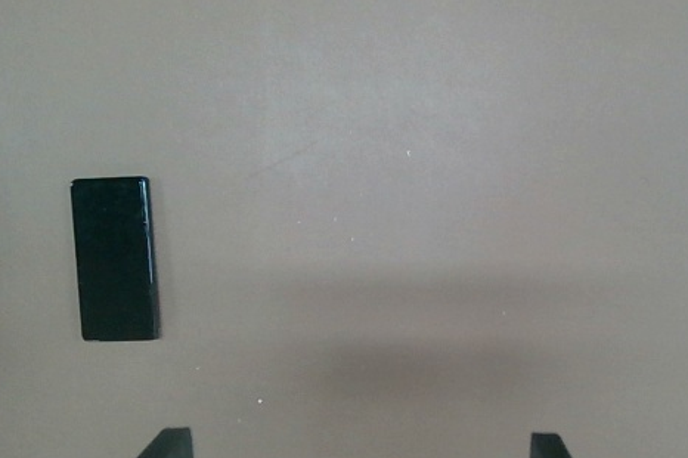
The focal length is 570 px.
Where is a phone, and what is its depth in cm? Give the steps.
Pixel: (117, 287)
Edge pixels: (109, 178), (121, 340)
Size in the image = sqrt((121 - 109)**2 + (340 - 178)**2) = 162 px
Physical size ~ 15.6 cm
Depth = focal length * physical size / size in the image = 570 * 15.6 / 162 = 54.9 cm
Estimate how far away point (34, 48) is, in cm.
53.0
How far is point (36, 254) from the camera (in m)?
0.551
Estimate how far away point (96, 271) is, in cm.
54.4
